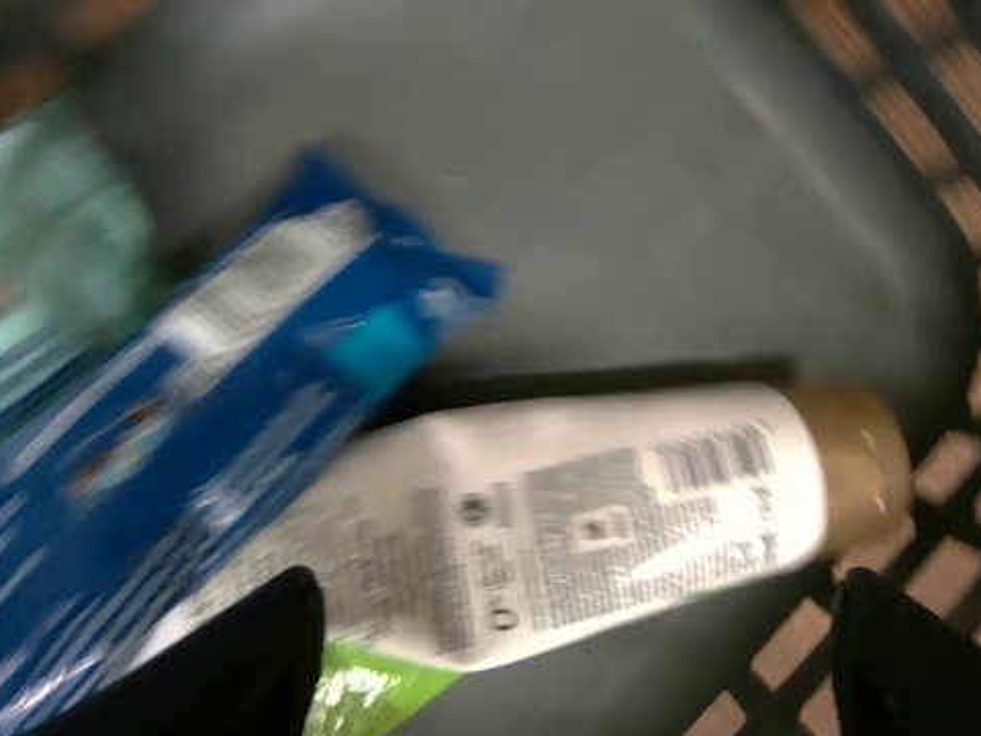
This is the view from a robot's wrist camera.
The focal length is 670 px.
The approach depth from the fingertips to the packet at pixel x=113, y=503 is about 3 cm.
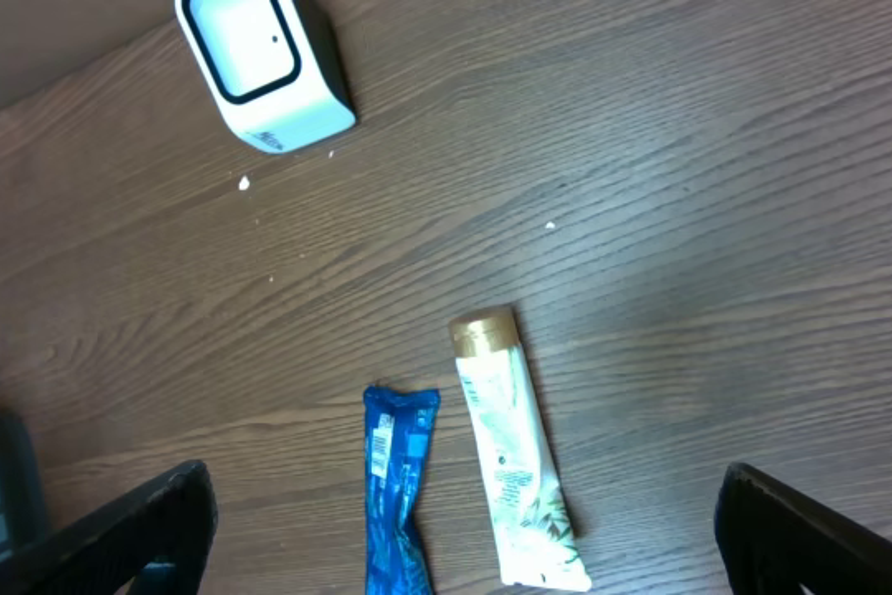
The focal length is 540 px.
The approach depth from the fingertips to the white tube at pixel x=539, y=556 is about 20 cm.
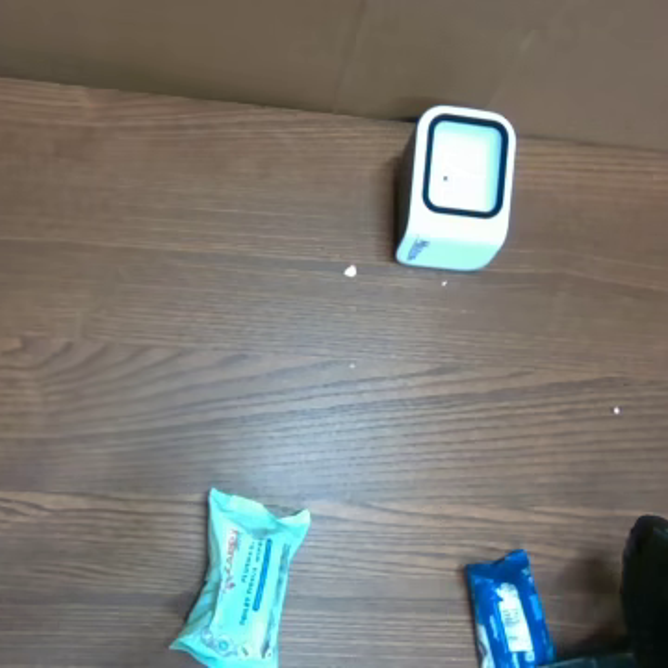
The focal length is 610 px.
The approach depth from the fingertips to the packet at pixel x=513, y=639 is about 24 cm.
